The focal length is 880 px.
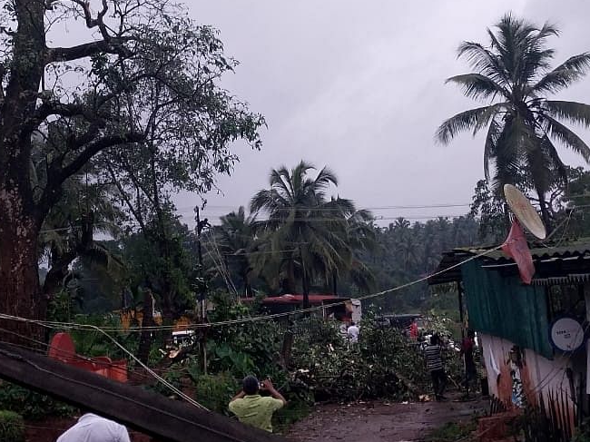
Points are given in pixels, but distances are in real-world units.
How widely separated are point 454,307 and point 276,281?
26.4 meters

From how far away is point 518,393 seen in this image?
14.5 metres

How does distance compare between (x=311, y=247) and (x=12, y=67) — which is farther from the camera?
(x=311, y=247)

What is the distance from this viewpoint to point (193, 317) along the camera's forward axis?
2279 cm

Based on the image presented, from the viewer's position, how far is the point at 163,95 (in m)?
16.4

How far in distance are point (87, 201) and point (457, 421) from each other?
30.4 ft

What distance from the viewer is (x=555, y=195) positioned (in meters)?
28.6

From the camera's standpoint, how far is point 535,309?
11.7 metres

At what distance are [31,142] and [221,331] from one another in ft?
20.4

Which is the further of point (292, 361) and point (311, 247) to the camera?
point (311, 247)

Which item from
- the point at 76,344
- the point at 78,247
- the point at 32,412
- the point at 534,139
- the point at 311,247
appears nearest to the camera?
the point at 32,412

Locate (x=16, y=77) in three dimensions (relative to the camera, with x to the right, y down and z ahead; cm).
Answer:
(-499, -256, 1531)

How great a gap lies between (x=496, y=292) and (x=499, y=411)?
2.43 meters

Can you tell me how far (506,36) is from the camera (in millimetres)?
28498

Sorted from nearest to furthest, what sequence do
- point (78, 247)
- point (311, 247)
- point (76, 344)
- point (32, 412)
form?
point (32, 412) → point (76, 344) → point (78, 247) → point (311, 247)

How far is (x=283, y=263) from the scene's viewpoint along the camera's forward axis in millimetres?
43027

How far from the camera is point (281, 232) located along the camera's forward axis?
137ft

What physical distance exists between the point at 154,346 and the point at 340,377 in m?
5.94

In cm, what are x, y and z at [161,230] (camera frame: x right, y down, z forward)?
(-293, 20, 1909)

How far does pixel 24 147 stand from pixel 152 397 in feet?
42.7

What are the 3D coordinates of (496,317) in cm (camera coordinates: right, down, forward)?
(348, 166, 1574)

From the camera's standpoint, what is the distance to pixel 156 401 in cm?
358
